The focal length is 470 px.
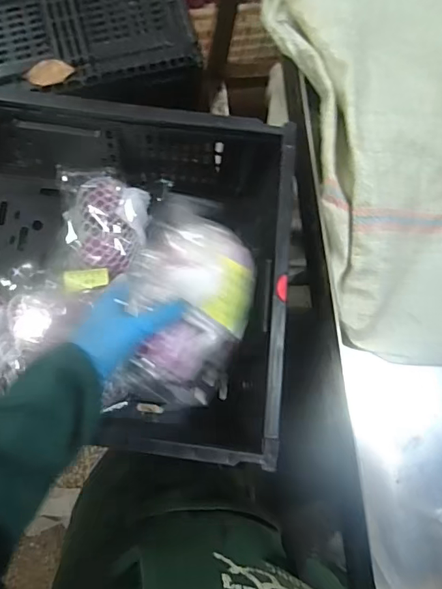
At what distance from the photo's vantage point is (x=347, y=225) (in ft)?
1.765

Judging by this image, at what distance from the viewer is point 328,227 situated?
1.808 ft

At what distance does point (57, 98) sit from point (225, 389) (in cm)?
47.0

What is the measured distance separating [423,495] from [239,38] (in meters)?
1.301

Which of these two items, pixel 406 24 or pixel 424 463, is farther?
pixel 406 24

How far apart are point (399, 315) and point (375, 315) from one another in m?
0.038

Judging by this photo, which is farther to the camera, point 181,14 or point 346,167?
point 181,14

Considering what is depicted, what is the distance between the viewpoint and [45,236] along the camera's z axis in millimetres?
731

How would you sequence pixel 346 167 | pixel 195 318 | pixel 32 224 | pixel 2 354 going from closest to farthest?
pixel 195 318 → pixel 346 167 → pixel 2 354 → pixel 32 224

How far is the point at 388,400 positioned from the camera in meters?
0.555

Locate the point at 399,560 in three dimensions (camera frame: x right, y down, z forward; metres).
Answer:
(0.192, 0.292, 0.522)

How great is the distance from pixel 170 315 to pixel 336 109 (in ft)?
0.997

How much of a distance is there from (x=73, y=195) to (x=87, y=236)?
0.227ft

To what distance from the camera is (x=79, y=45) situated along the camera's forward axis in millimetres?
751

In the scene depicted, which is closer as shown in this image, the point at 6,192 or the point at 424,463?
the point at 424,463

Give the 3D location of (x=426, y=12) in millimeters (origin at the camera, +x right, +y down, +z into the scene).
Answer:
(254, -355, 634)

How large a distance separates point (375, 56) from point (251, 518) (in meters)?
0.536

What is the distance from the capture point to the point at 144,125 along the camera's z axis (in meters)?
0.597

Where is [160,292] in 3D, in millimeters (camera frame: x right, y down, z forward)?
(-57, -1, 426)

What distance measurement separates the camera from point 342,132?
537 millimetres

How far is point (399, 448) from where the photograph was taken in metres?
0.553

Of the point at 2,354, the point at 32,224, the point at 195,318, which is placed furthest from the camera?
the point at 32,224

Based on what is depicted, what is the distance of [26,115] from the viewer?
57.8 centimetres
